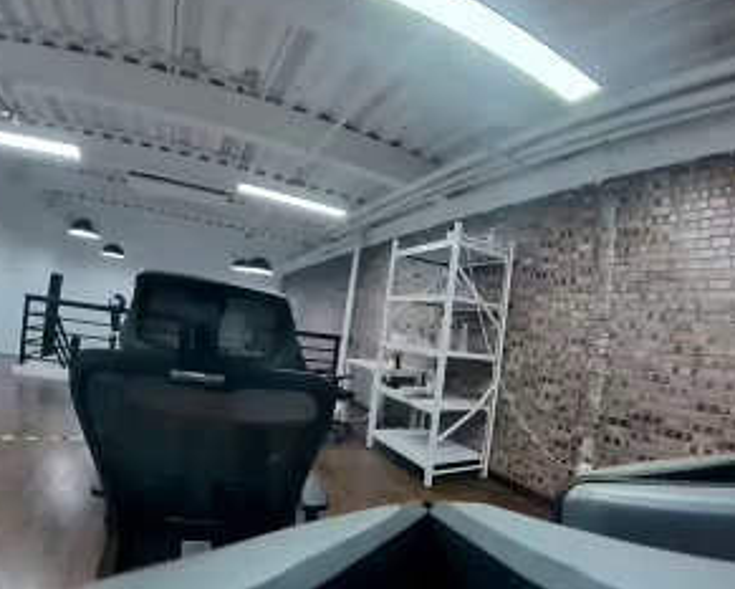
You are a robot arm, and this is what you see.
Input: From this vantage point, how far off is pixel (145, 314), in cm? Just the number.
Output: 69.8
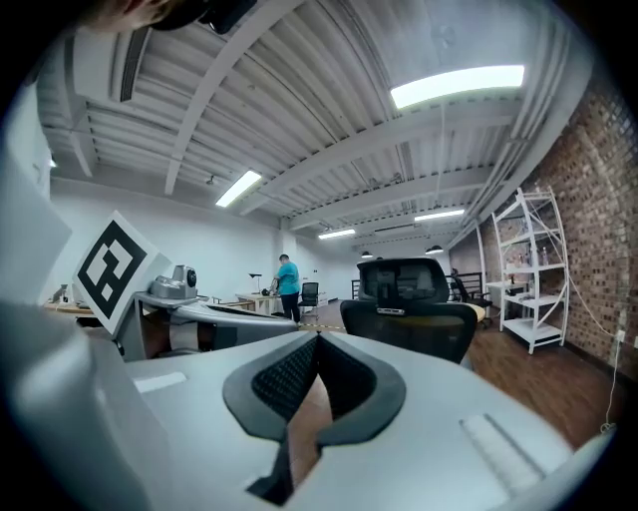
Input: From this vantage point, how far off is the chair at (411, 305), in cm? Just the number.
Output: 40.8
